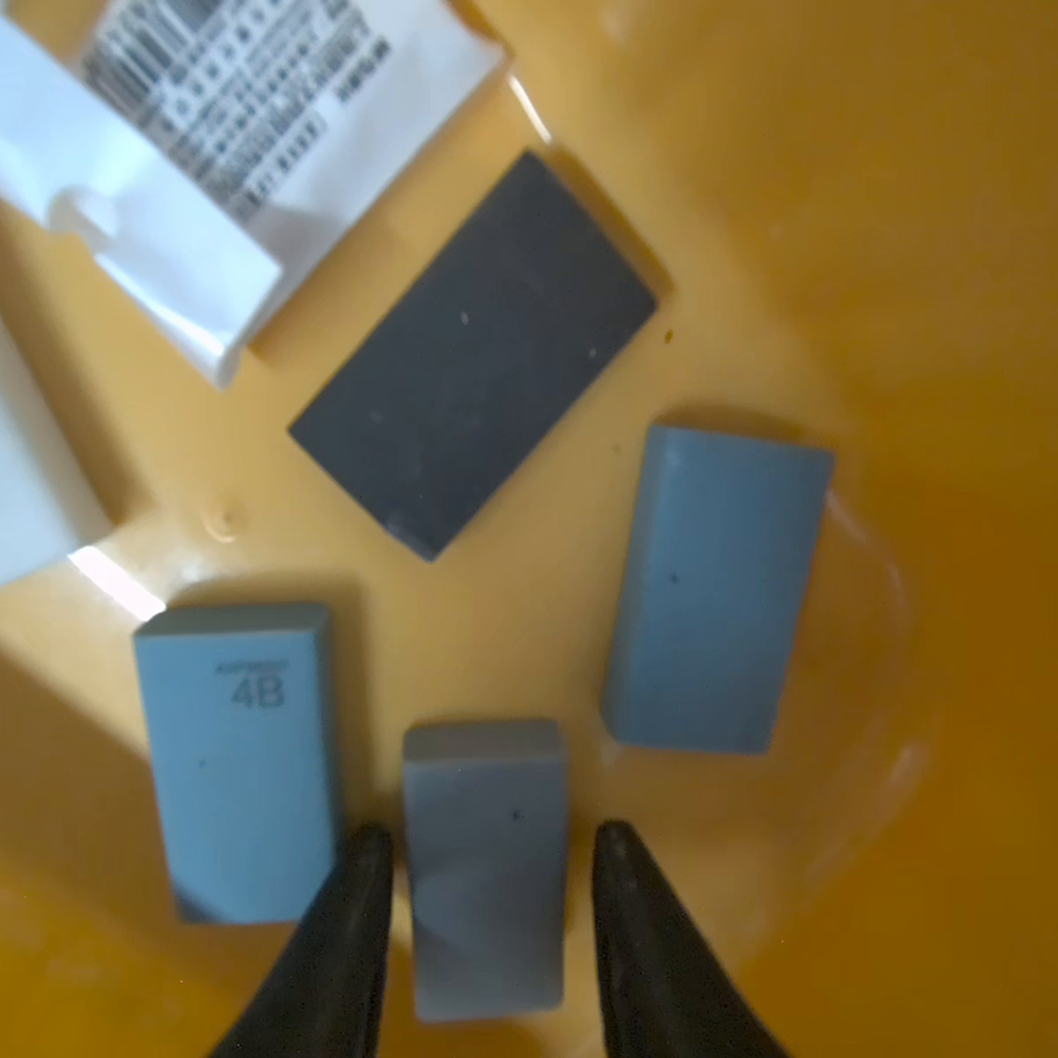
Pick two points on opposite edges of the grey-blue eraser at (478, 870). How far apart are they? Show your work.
True size ≈ 2.3 cm
Edges: (409, 873), (566, 867)
Apparent size = sqrt((566 - 409)^2 + (873 - 867)^2) = 157 px
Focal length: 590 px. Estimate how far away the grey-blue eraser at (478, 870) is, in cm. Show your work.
Distance from the camera = focal length * true size / apparent size = 590 * 2.3 / 157 = 8.6 cm
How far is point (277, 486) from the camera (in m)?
0.085
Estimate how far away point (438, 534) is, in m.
0.082
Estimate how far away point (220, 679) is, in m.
0.082
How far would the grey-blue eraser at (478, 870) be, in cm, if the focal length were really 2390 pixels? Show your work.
Distance from the camera = focal length * true size / apparent size = 2390 * 2.3 / 157 = 35.0 cm
